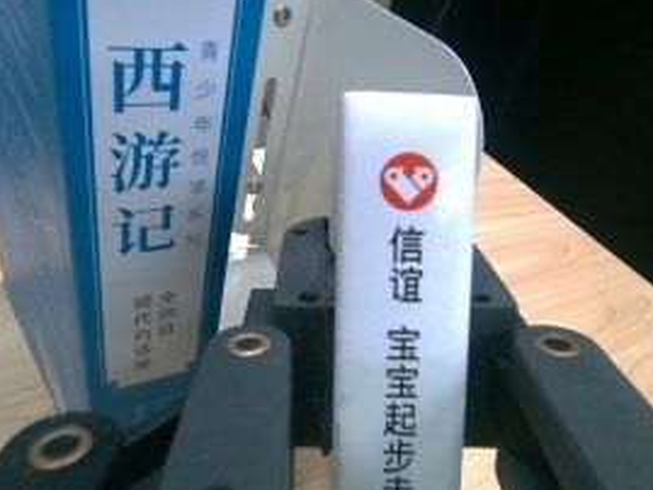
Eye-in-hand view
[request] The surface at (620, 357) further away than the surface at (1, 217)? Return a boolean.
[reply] true
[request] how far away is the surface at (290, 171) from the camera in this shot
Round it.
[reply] 30 cm
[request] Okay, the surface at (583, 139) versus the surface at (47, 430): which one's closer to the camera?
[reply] the surface at (47, 430)
